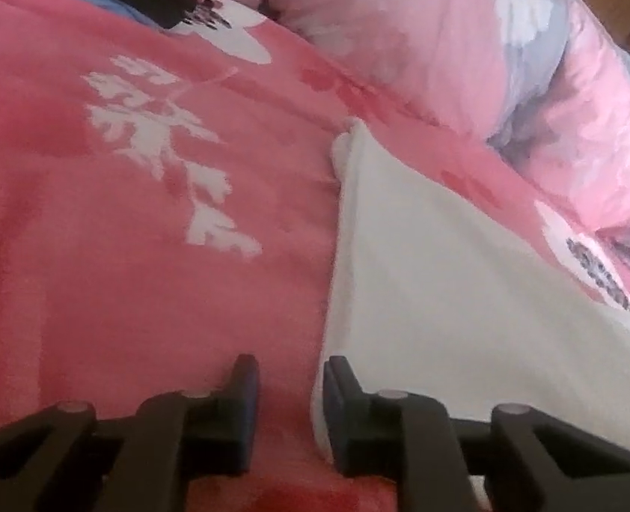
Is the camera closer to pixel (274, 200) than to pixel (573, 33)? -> yes
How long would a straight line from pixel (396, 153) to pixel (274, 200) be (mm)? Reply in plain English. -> Pixel (274, 200) lies at a distance from pixel (396, 153) of about 265mm.
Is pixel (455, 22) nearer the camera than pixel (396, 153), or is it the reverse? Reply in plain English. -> Between pixel (455, 22) and pixel (396, 153), the one that comes first in depth is pixel (396, 153).
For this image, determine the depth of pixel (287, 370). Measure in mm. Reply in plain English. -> Seen from the camera, pixel (287, 370) lies at a depth of 170mm.
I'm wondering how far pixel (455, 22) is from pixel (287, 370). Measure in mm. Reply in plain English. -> The distance of pixel (287, 370) from pixel (455, 22) is about 513mm.
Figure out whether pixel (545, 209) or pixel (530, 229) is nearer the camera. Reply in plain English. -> Weighing pixel (530, 229) against pixel (545, 209) for camera distance, the nearer is pixel (530, 229).
